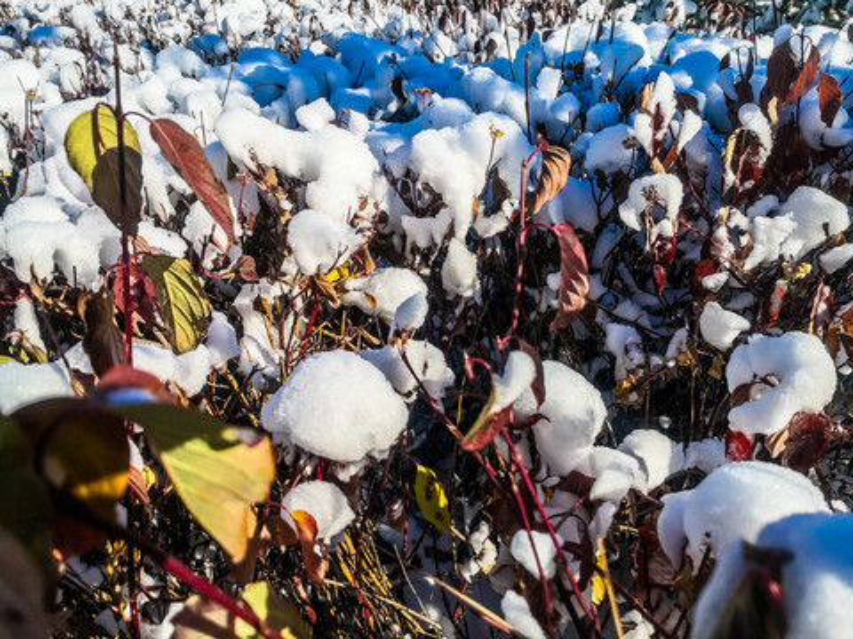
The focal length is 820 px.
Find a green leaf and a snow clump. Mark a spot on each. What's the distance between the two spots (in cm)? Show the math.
Green leaf: at (210, 467), depth: about 29.4 cm
Snow clump: at (336, 409), depth: about 44.9 cm
Gap across the image: about 2.9 cm
Depth gap = 44.9 - 29.4 = 15.5 cm
Distance = sqrt(gap across the image^2 + depth gap^2) = sqrt(2.9^2 + 15.5^2) = 15.8 cm
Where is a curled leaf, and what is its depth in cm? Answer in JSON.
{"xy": [194, 171], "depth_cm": 42.0}
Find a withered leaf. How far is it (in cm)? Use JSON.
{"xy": [571, 277], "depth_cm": 48.6}
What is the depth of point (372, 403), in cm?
46.0
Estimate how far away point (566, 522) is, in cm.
48.0
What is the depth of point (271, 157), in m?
0.677
